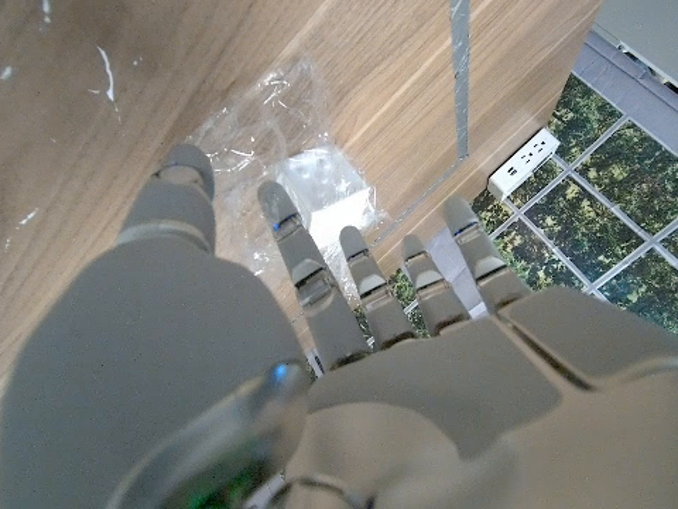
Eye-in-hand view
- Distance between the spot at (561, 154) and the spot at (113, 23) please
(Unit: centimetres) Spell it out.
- Seventy-eight centimetres
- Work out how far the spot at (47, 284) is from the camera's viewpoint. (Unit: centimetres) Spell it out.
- Twenty-one centimetres
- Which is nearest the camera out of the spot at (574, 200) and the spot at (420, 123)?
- The spot at (420, 123)
